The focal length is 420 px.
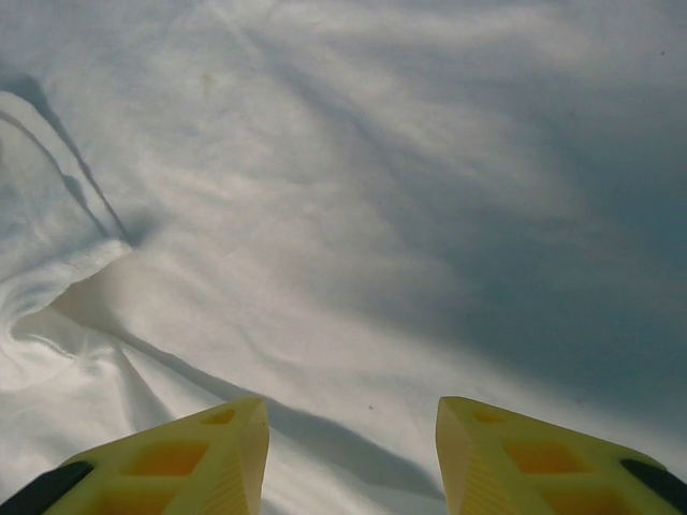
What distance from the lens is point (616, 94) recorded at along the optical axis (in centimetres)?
12.6

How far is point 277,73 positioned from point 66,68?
0.372 feet

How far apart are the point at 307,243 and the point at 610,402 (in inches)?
4.30

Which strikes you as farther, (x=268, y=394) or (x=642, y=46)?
(x=268, y=394)

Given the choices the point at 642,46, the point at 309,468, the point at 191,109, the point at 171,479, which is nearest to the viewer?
the point at 171,479

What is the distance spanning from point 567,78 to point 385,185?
0.215ft

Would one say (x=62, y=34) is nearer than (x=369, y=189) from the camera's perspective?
No

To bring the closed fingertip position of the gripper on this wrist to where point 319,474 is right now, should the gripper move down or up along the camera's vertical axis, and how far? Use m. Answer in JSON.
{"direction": "down", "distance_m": 0.042}

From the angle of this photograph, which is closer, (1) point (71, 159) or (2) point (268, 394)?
(2) point (268, 394)

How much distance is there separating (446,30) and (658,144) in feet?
0.248

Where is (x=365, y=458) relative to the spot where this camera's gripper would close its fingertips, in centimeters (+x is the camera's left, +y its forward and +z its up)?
(-0.6, 5.2, -3.4)

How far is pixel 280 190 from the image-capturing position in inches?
6.28

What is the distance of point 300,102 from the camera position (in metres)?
0.159

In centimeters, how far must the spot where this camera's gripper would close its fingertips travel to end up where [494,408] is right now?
3.0

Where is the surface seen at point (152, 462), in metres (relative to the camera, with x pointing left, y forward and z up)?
(0.033, 0.072, -0.035)

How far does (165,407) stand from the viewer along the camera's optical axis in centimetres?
17.1

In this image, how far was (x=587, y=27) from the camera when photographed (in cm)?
12.9

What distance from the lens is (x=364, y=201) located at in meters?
0.149

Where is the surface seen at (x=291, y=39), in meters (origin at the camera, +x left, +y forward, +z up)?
(0.021, 0.161, 0.086)

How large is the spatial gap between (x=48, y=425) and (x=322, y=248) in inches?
6.08

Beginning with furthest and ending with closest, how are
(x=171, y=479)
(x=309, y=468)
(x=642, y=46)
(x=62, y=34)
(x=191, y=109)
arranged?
1. (x=62, y=34)
2. (x=191, y=109)
3. (x=309, y=468)
4. (x=642, y=46)
5. (x=171, y=479)

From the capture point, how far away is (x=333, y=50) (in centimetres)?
15.5

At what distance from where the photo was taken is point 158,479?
6.0cm

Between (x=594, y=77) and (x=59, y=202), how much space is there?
0.223m

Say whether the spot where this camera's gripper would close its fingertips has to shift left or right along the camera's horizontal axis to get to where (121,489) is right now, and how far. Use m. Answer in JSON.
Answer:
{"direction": "left", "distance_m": 0.033}

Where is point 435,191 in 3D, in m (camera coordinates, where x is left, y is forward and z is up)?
(-0.030, 0.142, 0.024)

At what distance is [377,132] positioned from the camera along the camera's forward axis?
149mm
